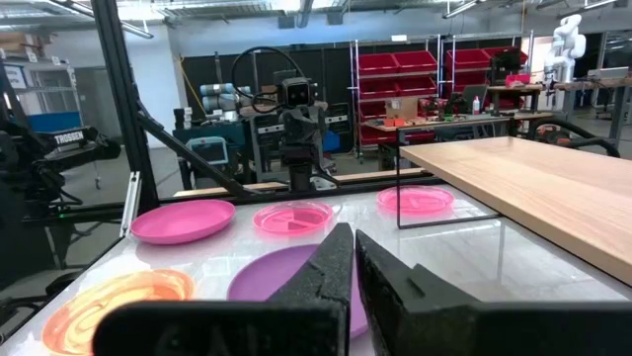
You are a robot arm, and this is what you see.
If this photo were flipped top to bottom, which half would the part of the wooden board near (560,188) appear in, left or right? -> Right
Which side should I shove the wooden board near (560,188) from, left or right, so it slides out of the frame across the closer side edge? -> Left
